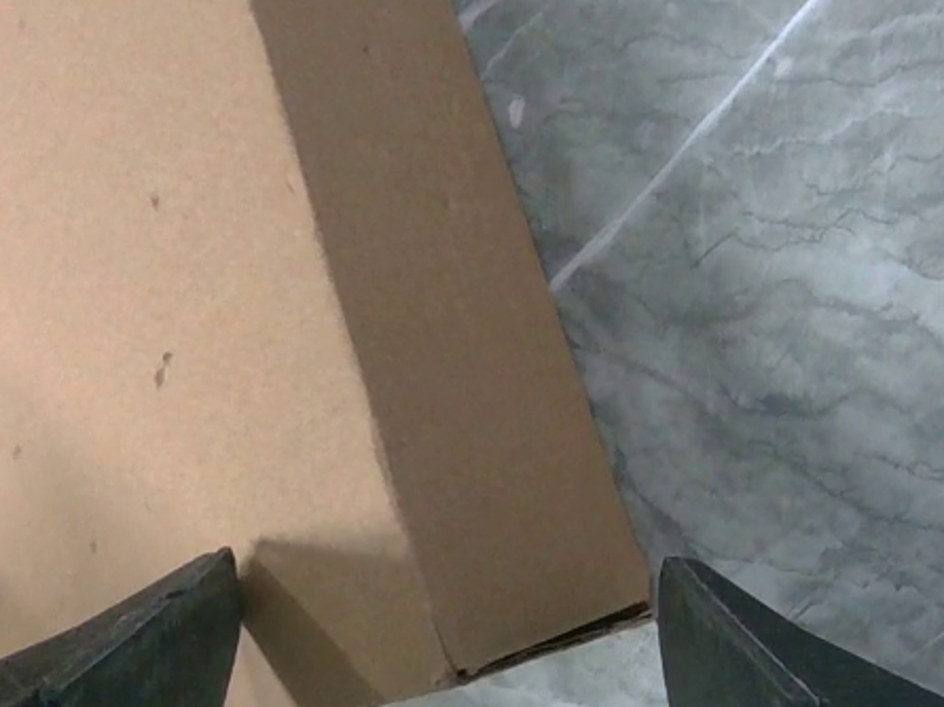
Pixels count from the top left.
Q: Under 80 mm from my fingertips to the cardboard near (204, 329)?
A: Yes.
